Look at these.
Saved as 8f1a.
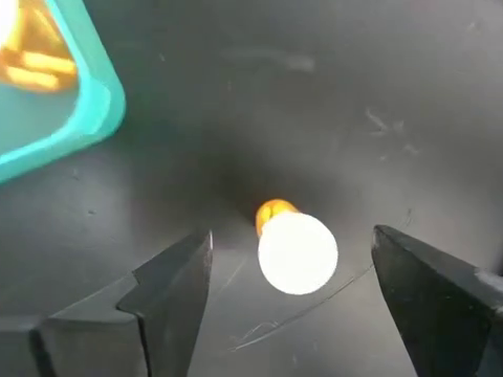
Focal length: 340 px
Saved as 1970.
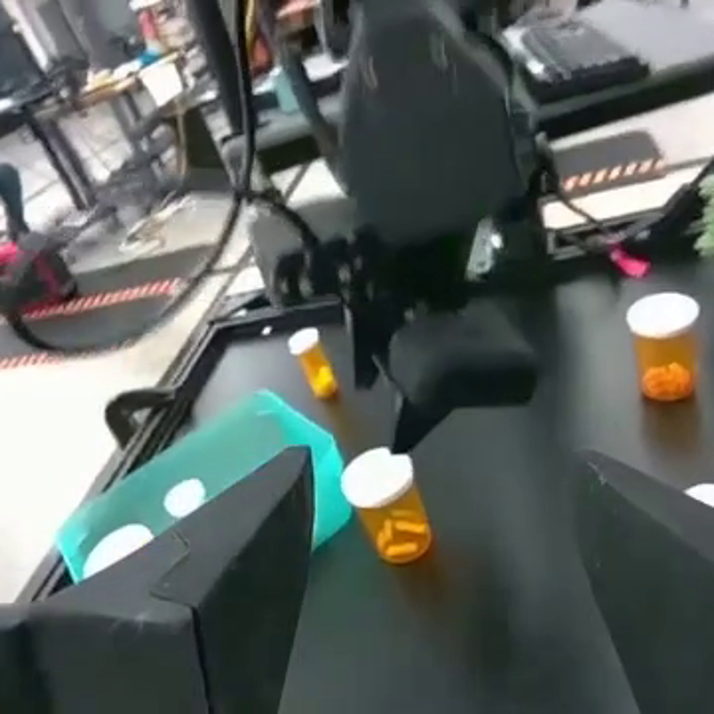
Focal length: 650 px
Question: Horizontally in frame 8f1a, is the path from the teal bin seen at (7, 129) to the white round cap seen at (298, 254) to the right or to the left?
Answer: Right.

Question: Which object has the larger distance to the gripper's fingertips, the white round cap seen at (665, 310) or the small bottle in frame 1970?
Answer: The white round cap.

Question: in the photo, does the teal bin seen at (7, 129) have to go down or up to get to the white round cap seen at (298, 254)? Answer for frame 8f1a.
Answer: Down.

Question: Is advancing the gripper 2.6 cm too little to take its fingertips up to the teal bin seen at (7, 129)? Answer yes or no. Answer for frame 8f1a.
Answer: Yes.

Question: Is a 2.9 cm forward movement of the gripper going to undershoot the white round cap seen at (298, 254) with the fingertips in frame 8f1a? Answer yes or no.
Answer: No.

